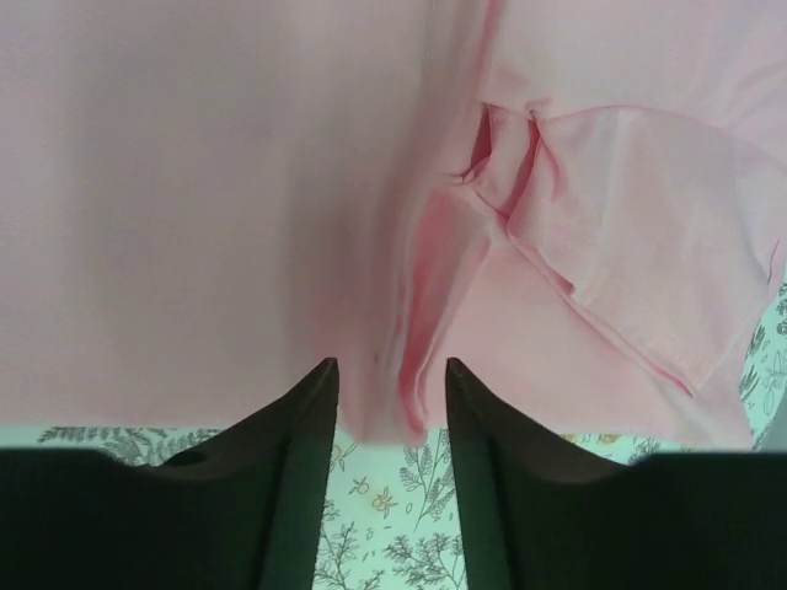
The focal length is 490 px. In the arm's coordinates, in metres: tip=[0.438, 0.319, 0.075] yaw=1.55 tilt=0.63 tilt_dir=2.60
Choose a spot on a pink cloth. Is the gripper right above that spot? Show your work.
Pink cloth: pixel (529, 189)
Going straight down, the gripper lands at: (347, 308)
Gap right in the image ≈ 0.073 m
Gap up in the image ≈ 0.046 m
Image right, in the arm's axes = (cos(yaw), sin(yaw)) = (cos(1.55), sin(1.55)) = (0.021, 1.000)
Image up, in the arm's axes = (-sin(yaw), cos(yaw)) = (-1.000, 0.021)
Move = gap right * image right + gap up * image up = 0.073 * (0.021, 1.000) + 0.046 * (-1.000, 0.021) = (-0.044, 0.074) m
Goal = tip + move = (0.438, 0.319) + (-0.044, 0.074) = (0.394, 0.393) m
Distance to move = sqrt((-0.044)^2 + 0.074^2) = 0.086 m
Lined up (within 0.02 m)? 0.086 >= 0.02, so no
